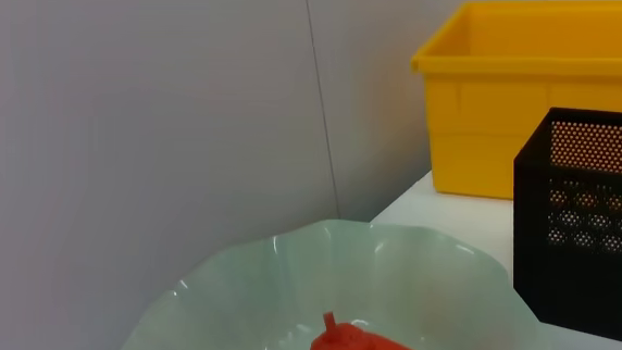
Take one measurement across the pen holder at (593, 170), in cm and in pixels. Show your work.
Real size ≈ 12.6 cm
Opposite edges: (568, 327), (602, 112)
Size in pixels = sqrt((602 - 568)^2 + (327 - 112)^2) = 218 px
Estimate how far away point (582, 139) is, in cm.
39.8
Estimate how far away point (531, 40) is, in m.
0.56
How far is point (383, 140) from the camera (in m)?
0.58
